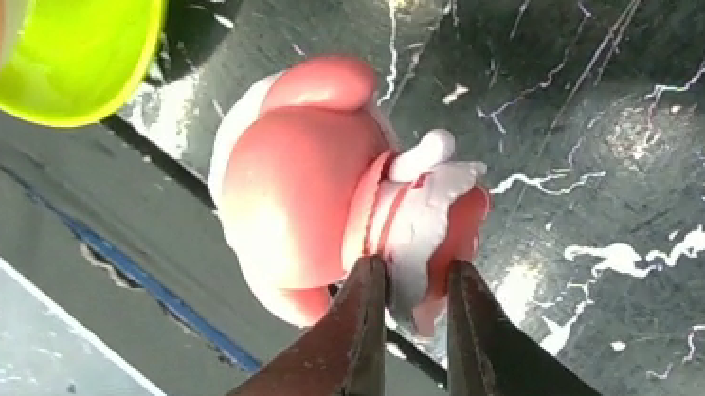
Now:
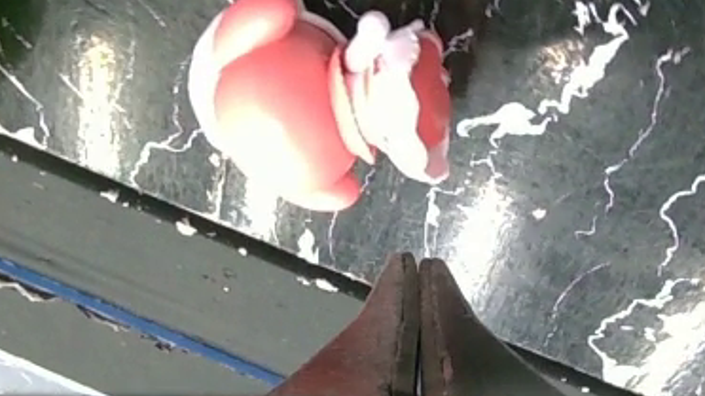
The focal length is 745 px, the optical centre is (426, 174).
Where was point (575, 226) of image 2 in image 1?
[649, 367]
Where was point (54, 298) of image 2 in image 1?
[139, 288]
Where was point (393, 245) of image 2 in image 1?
hidden
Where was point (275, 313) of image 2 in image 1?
hidden
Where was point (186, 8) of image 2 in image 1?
hidden
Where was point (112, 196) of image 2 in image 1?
hidden
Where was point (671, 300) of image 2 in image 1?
out of view
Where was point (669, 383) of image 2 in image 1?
out of view
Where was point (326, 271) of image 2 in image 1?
[400, 338]
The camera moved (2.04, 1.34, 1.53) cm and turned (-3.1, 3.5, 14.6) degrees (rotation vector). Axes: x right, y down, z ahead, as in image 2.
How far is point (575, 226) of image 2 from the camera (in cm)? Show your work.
Match in image 1: (649, 367)
Lens distortion: small
Without the rotation = (649, 367) rotated by (3.1, -3.5, -14.6) degrees = (634, 267)
Parallax in x = 634 - 575 = 59 px
Pixels from centre = 634 - 426 = 208 px
Depth = (focal length * move right - pixels from centre * move ahead) / parallax = (745 * 2.04 - 208 * 1.53) / 59 = (1519.8 - 318.24) / 59 = 1201.56 / 59 = 20.4 cm
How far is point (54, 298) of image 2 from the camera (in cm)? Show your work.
Match in image 1: (139, 288)
Lens distortion: small
Without the rotation = (139, 288) rotated by (3.1, -3.5, -14.6) degrees = (123, 325)
Parallax in x = 123 - 54 = 69 px
Pixels from centre = 123 - 426 = -303 px
Depth = (focal length * move right - pixels from centre * move ahead) / parallax = (745 * 2.04 - (-303) * 1.53) / 69 = (1519.8 - (-463.59)) / 69 = 1983.39 / 69 = 28.7 cm
